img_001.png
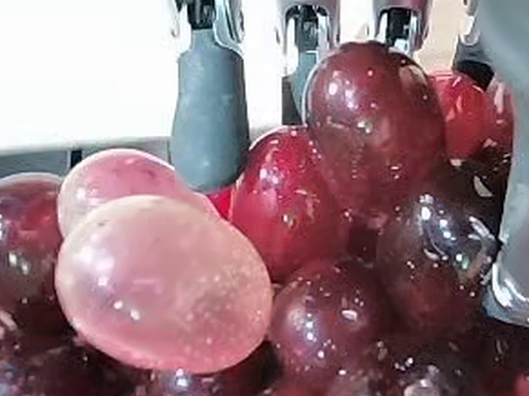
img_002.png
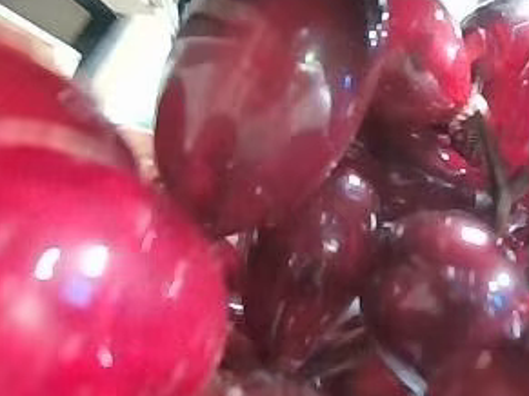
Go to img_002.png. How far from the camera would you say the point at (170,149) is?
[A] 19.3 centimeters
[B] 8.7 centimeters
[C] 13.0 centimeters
[B]
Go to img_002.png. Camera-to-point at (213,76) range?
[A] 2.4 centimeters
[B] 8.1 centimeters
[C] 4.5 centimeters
[B]
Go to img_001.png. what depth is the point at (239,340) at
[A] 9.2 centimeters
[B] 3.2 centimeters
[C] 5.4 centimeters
[A]
